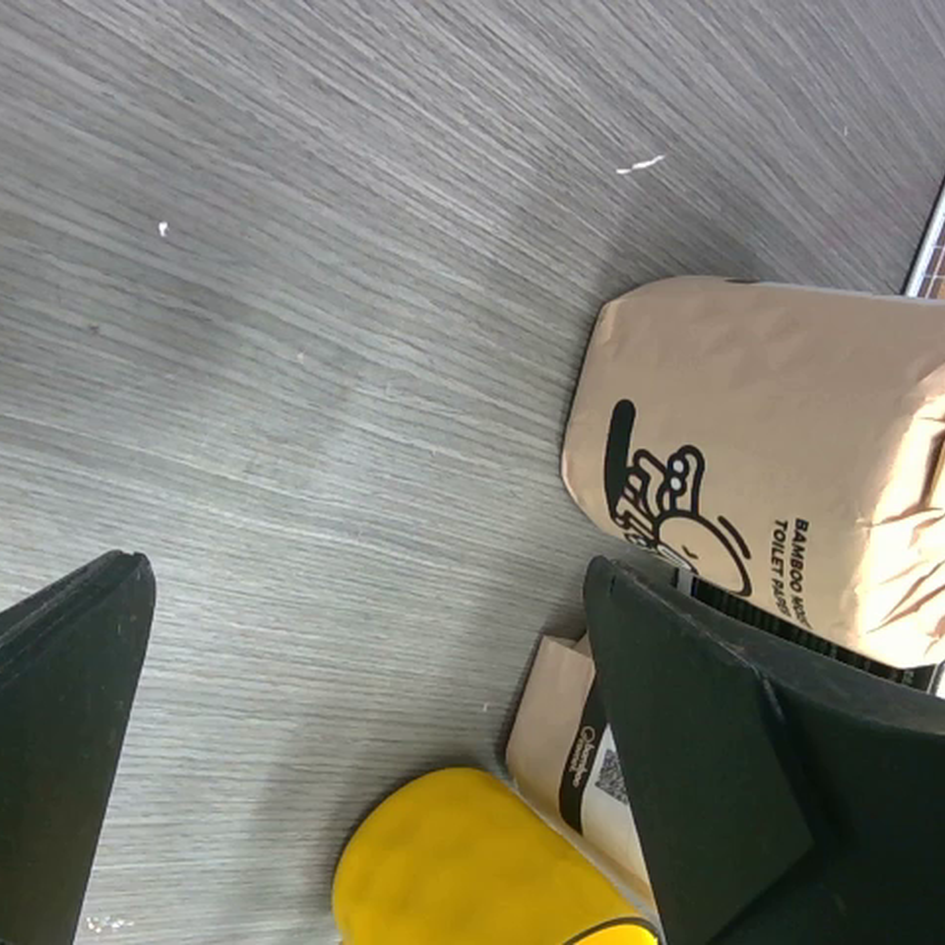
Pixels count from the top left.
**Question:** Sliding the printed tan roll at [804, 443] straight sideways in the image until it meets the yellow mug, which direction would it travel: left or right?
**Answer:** left

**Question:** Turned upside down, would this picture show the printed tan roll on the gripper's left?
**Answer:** yes

